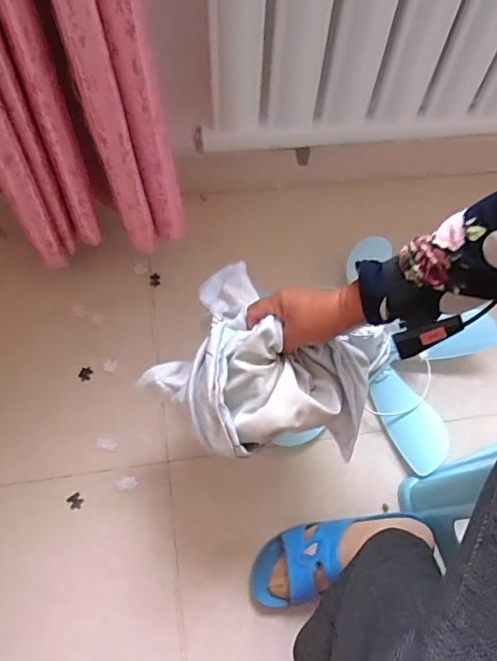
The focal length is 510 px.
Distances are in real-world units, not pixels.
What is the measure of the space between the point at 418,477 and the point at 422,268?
1.271 feet

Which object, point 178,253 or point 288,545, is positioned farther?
point 178,253

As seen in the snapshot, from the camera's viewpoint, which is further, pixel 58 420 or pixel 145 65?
pixel 58 420

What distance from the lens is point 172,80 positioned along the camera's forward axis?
709 millimetres

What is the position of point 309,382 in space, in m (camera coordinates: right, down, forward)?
(0.071, 0.063, 0.569)

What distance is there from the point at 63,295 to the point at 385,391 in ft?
1.753

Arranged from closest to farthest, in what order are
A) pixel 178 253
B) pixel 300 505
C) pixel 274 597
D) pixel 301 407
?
pixel 301 407
pixel 274 597
pixel 300 505
pixel 178 253

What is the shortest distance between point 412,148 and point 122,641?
92.1 centimetres

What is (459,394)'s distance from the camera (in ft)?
2.629

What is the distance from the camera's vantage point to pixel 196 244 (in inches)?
37.30

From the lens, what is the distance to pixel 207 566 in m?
0.672

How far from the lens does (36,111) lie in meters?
0.576

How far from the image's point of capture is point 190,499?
0.712 metres

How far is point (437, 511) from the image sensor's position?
2.065 ft

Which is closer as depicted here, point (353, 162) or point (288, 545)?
point (288, 545)

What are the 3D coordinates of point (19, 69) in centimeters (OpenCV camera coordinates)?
(-22.5, -25.4, 53.5)

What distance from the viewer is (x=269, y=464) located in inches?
29.10

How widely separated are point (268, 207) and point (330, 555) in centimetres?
63.8

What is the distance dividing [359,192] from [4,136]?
0.645m

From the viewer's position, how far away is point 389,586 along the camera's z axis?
15.87 inches

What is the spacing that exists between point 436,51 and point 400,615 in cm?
87.2

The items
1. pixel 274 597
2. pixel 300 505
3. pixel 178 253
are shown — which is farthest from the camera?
pixel 178 253

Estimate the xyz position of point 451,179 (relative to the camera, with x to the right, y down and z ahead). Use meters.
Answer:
(0.405, -0.289, 1.012)
